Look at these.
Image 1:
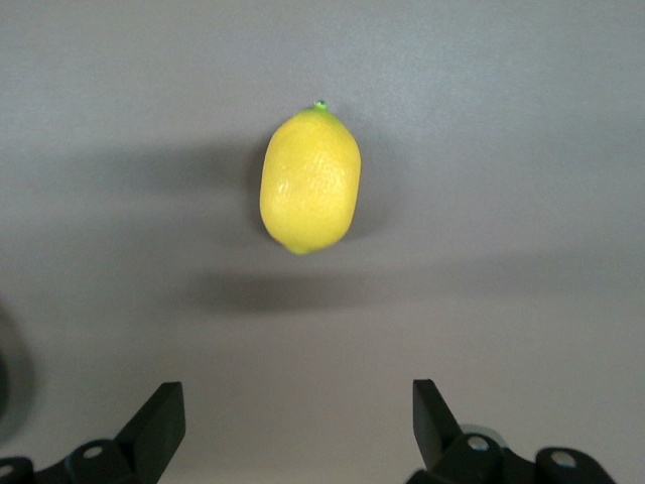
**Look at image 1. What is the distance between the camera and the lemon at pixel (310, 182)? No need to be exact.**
8 inches

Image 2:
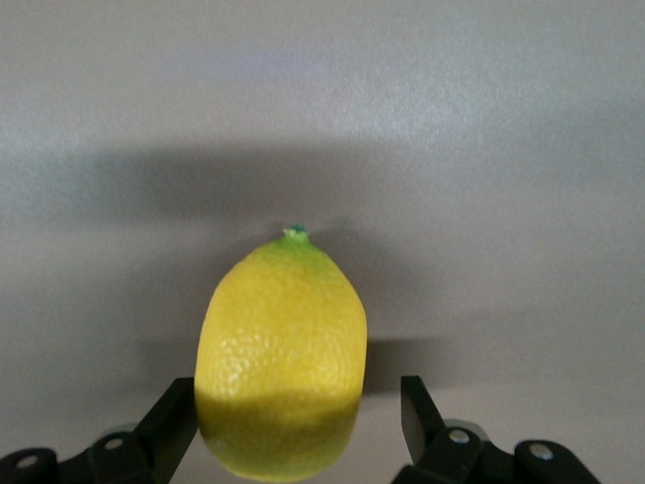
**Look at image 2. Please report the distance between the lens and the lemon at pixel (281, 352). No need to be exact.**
4 inches

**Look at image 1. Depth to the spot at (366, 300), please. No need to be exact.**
12 inches

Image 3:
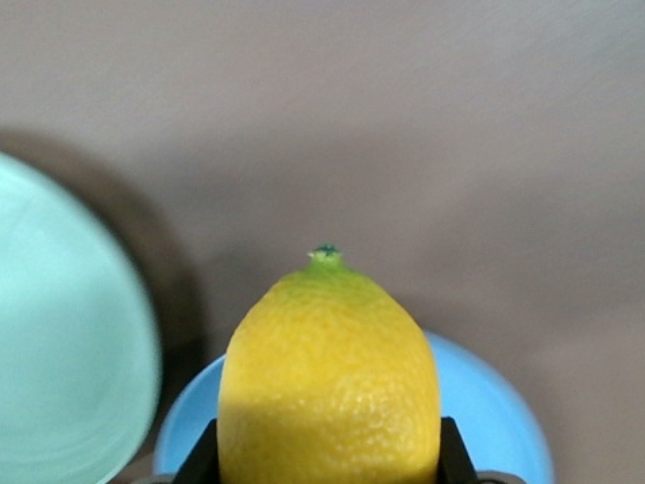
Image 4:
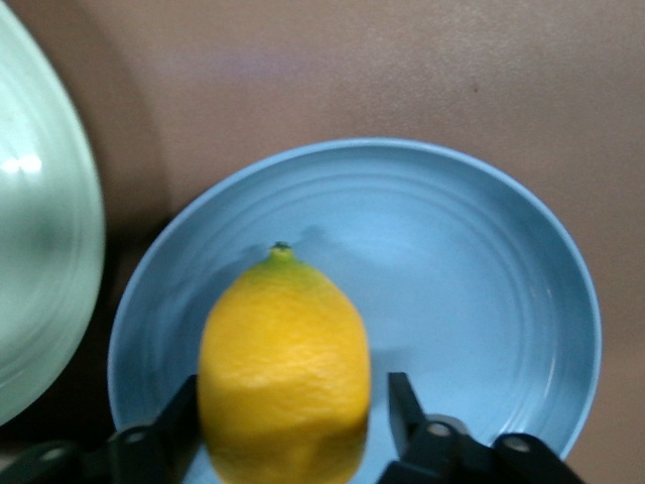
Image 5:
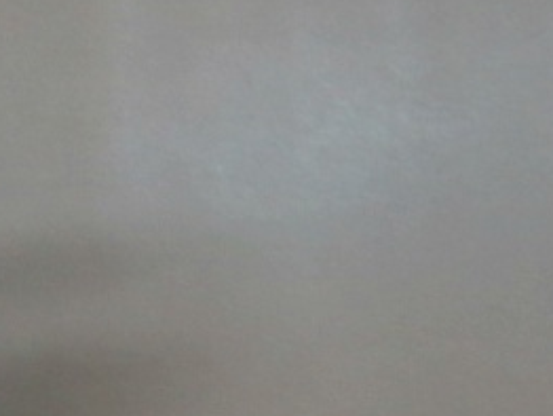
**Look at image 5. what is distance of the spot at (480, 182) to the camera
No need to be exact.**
23 inches

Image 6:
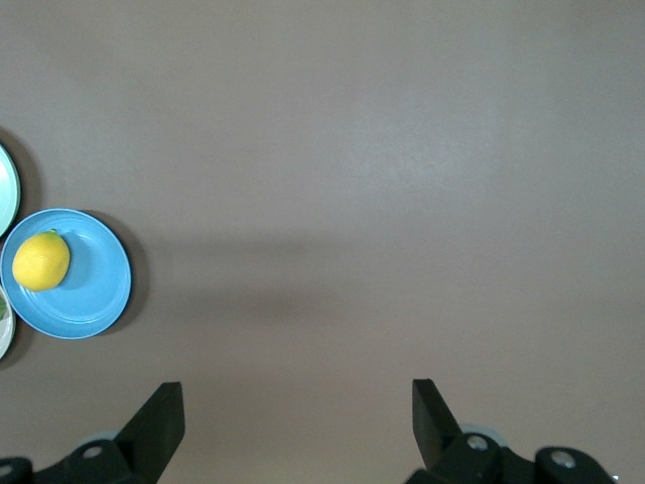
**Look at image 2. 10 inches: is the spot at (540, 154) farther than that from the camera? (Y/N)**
N

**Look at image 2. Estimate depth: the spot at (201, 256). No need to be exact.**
6 inches

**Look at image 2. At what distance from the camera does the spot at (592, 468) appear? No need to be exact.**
7 inches

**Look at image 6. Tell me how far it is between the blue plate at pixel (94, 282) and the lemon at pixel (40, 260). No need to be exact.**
3 inches

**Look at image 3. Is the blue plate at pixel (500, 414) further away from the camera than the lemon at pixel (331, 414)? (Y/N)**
Y

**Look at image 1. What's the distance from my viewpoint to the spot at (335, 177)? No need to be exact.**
8 inches

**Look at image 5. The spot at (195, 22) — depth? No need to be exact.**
22 inches

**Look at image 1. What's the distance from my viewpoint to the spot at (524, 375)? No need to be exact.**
12 inches

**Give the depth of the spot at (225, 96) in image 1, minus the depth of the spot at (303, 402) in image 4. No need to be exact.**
6 inches

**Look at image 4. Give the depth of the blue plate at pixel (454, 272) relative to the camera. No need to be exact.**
6 inches

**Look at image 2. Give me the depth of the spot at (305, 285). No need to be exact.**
5 inches

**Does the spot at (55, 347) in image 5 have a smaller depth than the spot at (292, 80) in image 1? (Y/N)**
N

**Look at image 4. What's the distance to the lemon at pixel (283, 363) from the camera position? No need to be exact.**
4 inches

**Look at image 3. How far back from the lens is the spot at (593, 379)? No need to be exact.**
10 inches

